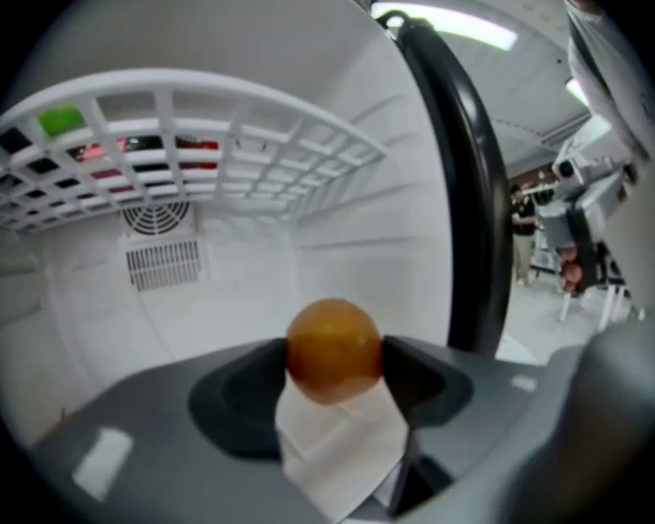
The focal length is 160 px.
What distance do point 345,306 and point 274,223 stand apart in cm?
18.1

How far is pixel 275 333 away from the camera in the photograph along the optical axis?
227mm

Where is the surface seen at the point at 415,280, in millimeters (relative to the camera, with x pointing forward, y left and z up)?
(114, -67, -15)

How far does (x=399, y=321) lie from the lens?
0.419 feet

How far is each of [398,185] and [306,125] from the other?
0.078m

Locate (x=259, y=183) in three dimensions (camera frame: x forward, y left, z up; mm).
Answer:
(139, 66, 75)

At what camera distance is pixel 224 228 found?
0.185 metres

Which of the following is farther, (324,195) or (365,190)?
(324,195)

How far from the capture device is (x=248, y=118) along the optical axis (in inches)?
7.08

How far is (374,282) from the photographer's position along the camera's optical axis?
14.3 centimetres

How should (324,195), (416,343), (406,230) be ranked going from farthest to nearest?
(324,195)
(406,230)
(416,343)

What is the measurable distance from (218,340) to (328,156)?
0.789ft

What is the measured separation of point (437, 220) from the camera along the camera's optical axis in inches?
3.77

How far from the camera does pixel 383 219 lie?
12.6cm

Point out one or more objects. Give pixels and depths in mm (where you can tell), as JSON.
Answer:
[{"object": "orange", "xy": [332, 349], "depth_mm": 74}, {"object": "wire shelf", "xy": [213, 118]}]

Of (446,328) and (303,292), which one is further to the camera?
(303,292)

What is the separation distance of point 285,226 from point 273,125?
168 millimetres

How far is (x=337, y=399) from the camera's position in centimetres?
7.6
